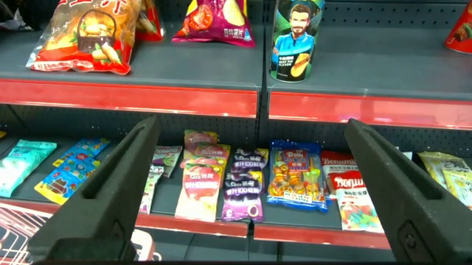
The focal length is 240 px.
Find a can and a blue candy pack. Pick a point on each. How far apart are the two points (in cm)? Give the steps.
Can: pixel (299, 13), depth ≈ 30.6 cm
Blue candy pack: pixel (296, 188), depth ≈ 67.3 cm
Offset in the image plane ≈ 31.7 cm
Depth offset = 67.3 − 30.6 = 36.7 cm
Total distance = √(offset in the image plane² + depth offset²) = √(31.7² + 36.7²) = 48.5 cm
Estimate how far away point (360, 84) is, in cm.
35.2
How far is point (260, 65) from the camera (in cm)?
41.2
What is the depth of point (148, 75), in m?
0.38
